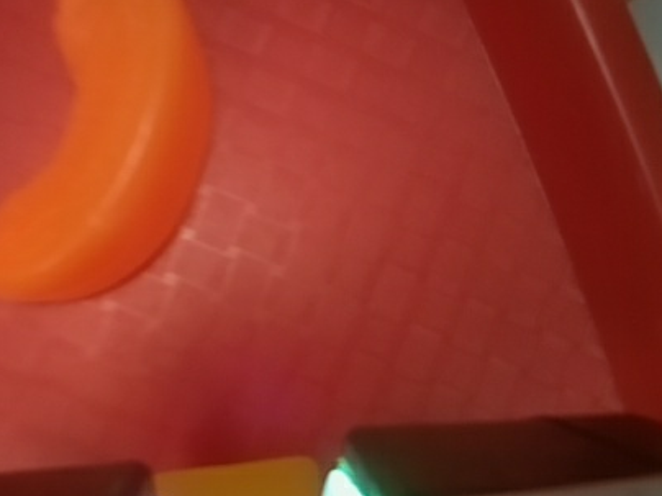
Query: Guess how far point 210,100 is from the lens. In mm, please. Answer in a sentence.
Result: I'd estimate 91 mm.
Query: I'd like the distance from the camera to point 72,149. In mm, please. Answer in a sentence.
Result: Its depth is about 76 mm.
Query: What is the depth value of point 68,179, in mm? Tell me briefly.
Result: Depth: 75 mm.
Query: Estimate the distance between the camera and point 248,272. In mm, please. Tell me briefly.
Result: 94 mm from the camera.
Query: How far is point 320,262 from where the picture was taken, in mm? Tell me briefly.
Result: Looks like 96 mm.
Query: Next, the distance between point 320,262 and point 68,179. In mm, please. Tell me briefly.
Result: Looks like 44 mm.
